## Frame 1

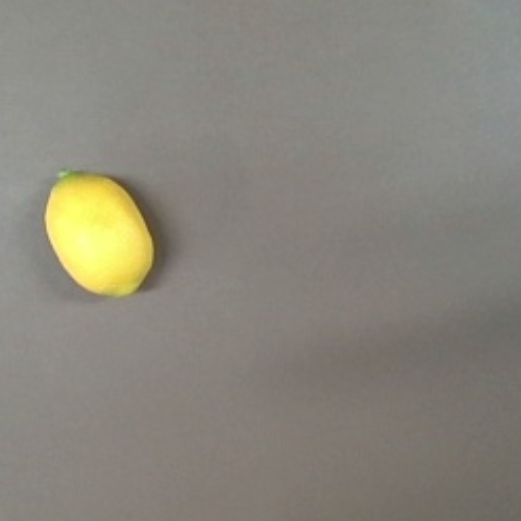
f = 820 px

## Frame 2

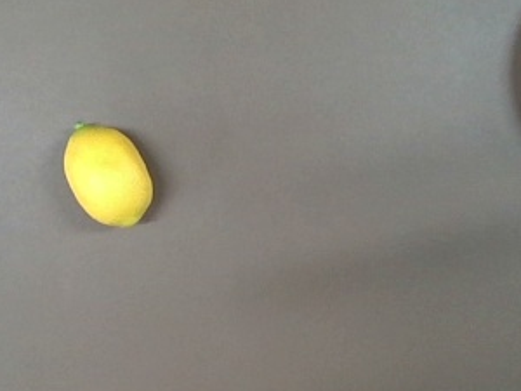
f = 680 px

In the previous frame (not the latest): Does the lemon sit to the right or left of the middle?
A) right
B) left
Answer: B
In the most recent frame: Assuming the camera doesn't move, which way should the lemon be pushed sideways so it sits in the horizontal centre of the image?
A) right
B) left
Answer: A
